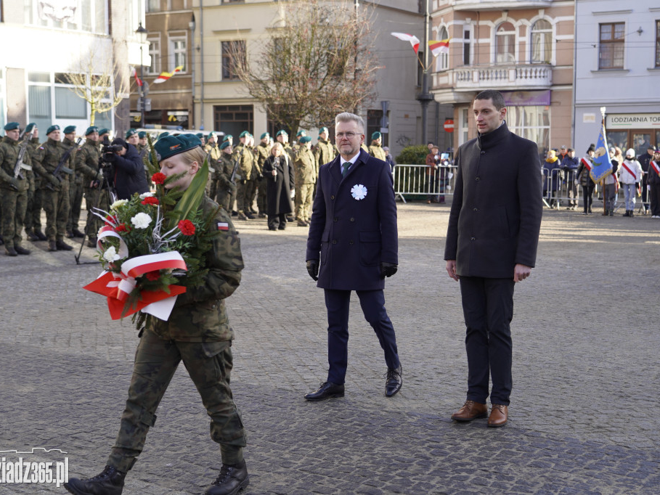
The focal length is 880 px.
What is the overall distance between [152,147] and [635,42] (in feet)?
129

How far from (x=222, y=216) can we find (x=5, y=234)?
11.4 meters

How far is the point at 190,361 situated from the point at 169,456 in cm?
95

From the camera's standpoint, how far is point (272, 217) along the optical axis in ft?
65.1

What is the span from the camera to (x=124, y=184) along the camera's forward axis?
13.7 metres

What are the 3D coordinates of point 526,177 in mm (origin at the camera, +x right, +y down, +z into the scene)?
(1239, -441, 5579)

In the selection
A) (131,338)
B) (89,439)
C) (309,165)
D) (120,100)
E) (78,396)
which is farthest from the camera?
(120,100)

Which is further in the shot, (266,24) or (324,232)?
(266,24)

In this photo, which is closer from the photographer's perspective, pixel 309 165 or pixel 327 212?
pixel 327 212

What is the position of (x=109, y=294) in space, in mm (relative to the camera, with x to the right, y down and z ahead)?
(-1008, 214, 4032)

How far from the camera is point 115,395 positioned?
6271 millimetres

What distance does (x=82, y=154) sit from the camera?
15.9 meters

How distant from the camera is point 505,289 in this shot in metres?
5.65

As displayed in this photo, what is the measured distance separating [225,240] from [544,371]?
12.3 ft

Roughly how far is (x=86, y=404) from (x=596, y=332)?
5.08 m

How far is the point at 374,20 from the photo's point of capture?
139 ft

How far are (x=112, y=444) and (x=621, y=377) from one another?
393cm

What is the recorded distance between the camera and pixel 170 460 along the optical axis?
4.95 meters

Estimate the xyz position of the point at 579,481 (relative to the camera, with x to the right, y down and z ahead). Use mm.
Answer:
(1301, 1219, 4615)

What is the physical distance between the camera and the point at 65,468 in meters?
4.76

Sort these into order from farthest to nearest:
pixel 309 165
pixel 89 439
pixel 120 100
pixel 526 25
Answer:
pixel 526 25 → pixel 120 100 → pixel 309 165 → pixel 89 439

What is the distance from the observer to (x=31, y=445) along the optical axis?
5.14m

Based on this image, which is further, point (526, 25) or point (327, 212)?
point (526, 25)
